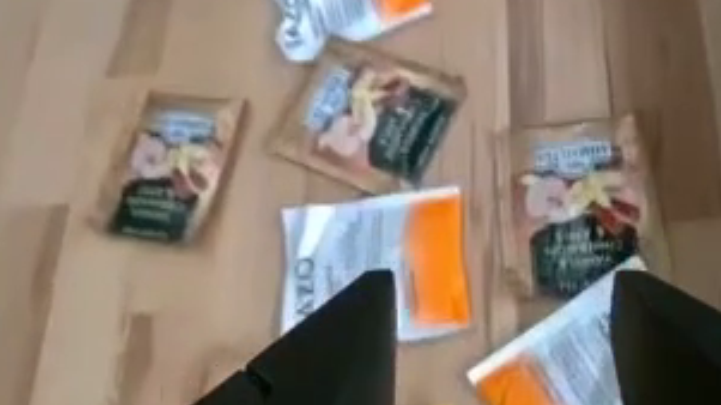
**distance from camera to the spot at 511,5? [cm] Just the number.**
36.2

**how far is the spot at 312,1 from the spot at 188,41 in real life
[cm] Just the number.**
7.1

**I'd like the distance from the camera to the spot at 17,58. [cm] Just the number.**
44.9

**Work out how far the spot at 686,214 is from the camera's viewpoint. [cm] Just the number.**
30.3

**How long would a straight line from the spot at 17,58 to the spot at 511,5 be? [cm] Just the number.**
27.6

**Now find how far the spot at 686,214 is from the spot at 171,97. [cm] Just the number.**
25.5

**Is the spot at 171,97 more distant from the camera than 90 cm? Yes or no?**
No

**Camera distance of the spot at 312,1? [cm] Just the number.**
39.4

